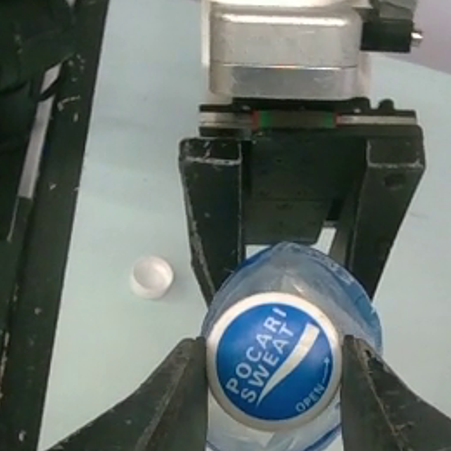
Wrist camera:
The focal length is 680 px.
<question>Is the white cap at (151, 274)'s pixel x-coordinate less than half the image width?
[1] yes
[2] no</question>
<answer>[1] yes</answer>
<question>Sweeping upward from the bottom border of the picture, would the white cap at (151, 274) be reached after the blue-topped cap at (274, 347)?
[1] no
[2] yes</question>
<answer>[2] yes</answer>
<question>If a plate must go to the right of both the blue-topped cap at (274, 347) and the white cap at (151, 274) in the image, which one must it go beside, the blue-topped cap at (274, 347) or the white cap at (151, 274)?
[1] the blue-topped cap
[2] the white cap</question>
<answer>[1] the blue-topped cap</answer>
